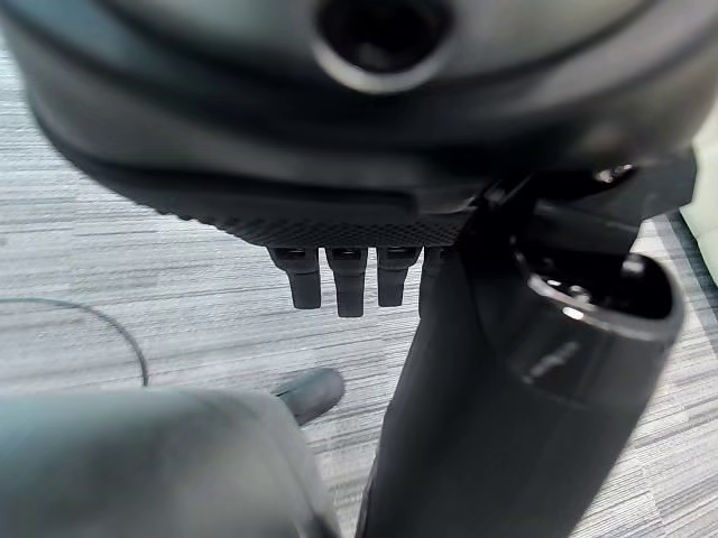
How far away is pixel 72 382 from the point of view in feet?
1.556

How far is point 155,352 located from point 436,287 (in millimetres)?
558

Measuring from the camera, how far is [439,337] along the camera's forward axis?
66mm

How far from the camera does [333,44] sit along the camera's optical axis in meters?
0.044

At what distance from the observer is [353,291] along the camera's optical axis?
174 mm

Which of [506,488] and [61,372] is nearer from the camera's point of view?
[506,488]

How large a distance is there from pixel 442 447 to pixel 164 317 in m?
0.562

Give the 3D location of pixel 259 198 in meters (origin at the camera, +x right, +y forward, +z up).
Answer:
(-0.021, 0.063, 0.015)

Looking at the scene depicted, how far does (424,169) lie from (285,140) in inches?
0.89

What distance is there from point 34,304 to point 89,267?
0.085m

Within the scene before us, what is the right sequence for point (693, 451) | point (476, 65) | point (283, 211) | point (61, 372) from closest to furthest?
point (476, 65), point (283, 211), point (61, 372), point (693, 451)

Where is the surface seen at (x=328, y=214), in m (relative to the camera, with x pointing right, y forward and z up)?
(-0.009, 0.068, 0.014)

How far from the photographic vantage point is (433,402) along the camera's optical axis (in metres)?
0.068

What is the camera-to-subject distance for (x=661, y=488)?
66.3 cm

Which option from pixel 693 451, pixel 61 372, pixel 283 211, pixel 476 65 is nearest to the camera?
pixel 476 65

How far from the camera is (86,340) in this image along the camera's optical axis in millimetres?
492

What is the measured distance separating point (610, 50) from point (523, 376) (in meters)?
0.046

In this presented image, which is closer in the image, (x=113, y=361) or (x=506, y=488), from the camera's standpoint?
(x=506, y=488)

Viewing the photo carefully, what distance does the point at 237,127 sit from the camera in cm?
5.0

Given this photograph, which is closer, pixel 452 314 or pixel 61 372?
pixel 452 314

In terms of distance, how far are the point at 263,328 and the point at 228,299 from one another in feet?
0.238

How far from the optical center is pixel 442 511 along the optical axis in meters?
0.073

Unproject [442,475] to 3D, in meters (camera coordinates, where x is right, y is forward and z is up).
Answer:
(0.014, 0.070, -0.040)
